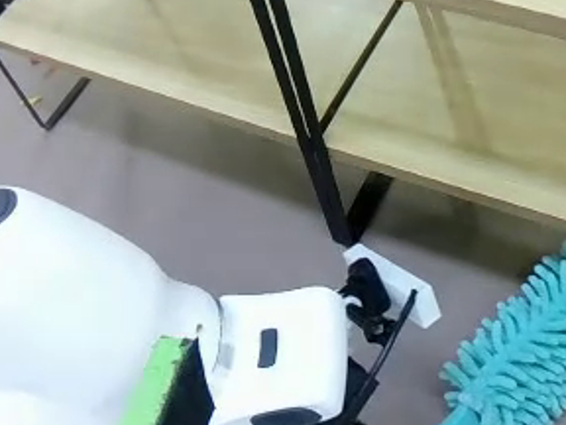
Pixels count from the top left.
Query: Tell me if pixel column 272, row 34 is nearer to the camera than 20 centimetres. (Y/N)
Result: N
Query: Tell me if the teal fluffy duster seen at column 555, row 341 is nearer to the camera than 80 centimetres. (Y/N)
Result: Y
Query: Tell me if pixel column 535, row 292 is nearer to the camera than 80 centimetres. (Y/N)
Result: Y
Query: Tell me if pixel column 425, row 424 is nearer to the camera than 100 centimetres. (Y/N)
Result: Y
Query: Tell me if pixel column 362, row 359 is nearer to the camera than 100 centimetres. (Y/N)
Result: Y
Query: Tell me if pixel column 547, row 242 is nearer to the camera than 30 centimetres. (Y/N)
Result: N
